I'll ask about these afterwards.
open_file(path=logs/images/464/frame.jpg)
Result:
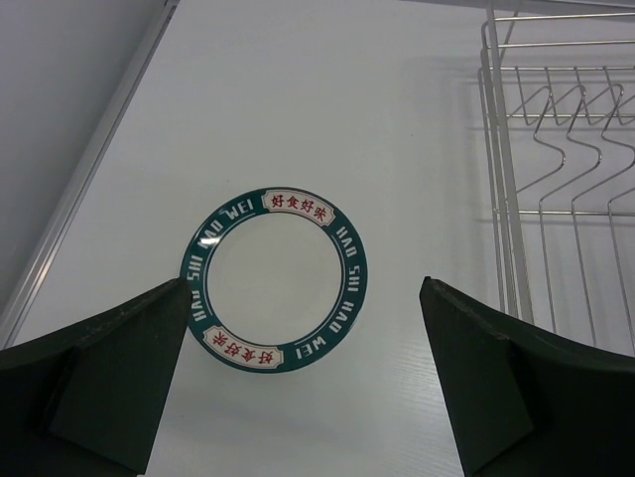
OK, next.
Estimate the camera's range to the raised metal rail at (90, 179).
45.3 cm.
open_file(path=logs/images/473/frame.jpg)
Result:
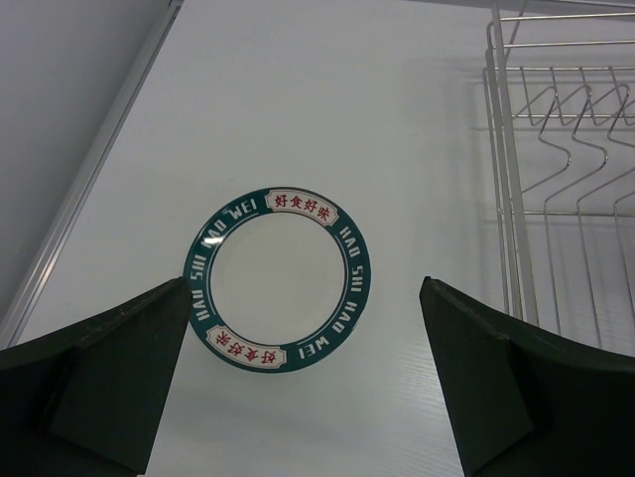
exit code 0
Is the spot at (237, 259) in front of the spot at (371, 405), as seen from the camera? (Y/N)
N.
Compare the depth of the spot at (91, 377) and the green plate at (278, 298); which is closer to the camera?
The spot at (91, 377).
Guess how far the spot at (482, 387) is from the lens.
9.4 cm.
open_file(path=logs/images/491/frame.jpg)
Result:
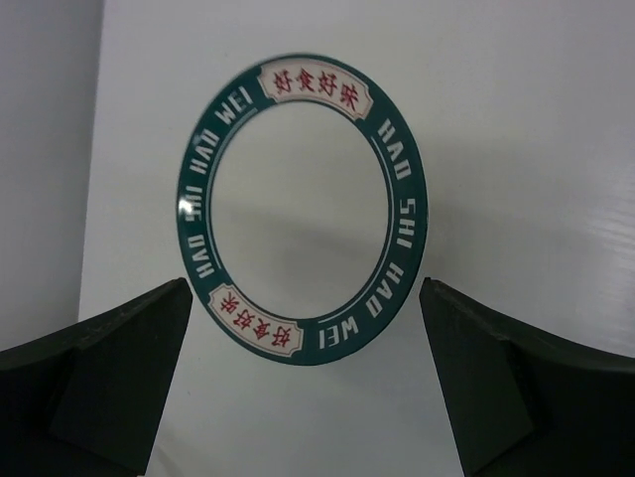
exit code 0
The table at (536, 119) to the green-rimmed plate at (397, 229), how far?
8.1 cm.
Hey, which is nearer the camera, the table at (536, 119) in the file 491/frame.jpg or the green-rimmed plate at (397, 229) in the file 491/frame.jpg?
The table.
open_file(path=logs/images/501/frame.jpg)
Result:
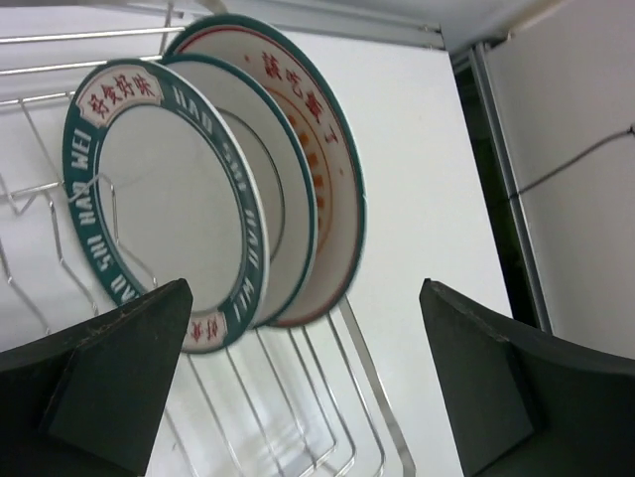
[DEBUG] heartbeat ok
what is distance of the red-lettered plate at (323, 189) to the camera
20.9 cm.
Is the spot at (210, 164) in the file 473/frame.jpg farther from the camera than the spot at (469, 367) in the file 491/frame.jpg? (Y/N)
Y.
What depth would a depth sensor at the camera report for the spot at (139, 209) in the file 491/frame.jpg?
33.1 cm.
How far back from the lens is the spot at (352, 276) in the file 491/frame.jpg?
22.3 cm.
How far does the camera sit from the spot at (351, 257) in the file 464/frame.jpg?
38.4 cm.
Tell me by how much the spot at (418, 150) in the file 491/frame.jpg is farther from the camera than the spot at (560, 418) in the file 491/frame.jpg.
13.2 cm.
